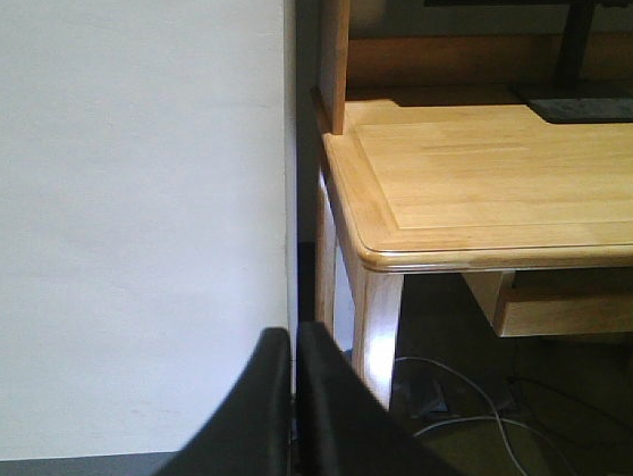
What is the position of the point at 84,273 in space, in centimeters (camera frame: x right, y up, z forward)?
(-34.6, -5.3, 83.0)

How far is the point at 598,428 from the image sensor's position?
4.171 feet

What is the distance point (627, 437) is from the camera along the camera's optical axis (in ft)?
4.114

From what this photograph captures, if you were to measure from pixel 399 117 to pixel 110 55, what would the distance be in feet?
1.320

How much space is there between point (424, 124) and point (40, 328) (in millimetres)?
663

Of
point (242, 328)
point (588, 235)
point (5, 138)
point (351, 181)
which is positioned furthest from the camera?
point (242, 328)

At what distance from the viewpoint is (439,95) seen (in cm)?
90.8

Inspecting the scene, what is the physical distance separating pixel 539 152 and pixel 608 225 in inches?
6.74

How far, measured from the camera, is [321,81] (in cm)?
82.0

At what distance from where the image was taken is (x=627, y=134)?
76.3 centimetres

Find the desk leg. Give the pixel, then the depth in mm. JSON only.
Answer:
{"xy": [377, 328], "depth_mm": 586}

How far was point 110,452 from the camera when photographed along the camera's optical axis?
0.985 metres

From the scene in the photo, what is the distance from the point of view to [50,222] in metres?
0.781

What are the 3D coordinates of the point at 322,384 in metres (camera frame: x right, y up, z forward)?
(0.001, -0.024, 0.093)

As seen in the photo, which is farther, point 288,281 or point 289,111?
point 288,281

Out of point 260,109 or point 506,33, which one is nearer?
point 260,109

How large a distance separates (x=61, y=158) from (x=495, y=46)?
0.693m

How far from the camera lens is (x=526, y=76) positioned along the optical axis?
968 millimetres
